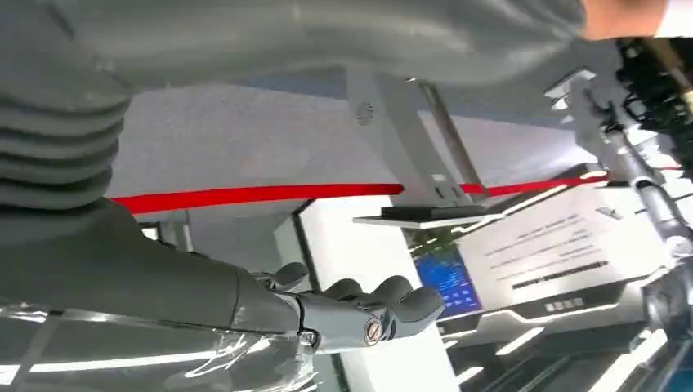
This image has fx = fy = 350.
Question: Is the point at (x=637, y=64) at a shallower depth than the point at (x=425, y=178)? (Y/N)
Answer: N.

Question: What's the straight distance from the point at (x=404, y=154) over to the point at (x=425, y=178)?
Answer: About 12 cm.

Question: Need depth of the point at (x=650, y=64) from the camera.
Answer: Close to 150 cm.

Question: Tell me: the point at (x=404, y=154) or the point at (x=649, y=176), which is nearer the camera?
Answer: The point at (x=404, y=154) is closer to the camera.

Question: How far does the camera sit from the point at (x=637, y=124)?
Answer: Roughly 152 cm.

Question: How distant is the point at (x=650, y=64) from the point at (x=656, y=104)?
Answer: About 19 cm, straight-line.

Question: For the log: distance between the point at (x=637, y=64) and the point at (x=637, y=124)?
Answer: That's roughly 27 cm.

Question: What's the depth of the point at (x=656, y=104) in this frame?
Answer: It's roughly 145 cm from the lens.

